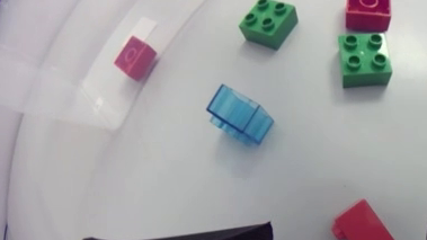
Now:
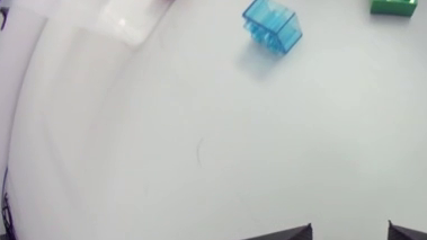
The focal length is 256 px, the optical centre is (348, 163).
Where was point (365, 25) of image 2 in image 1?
[338, 103]
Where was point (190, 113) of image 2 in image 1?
[173, 206]
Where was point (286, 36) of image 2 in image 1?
[256, 127]
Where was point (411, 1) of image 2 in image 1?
[385, 70]
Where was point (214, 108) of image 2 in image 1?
[195, 203]
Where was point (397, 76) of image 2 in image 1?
[377, 156]
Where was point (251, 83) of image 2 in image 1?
[228, 177]
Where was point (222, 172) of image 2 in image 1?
out of view
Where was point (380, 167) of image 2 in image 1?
out of view
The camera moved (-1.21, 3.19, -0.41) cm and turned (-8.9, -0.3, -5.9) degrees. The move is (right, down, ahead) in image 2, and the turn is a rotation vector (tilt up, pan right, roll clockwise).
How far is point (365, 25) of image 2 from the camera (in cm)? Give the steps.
Same point in image 1: (338, 103)
Lens distortion: too large to triangulate
Depth ≈ 16.5 cm
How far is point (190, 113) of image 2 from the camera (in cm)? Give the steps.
Same point in image 1: (173, 206)
Lens distortion: too large to triangulate
Depth ≈ 16.3 cm
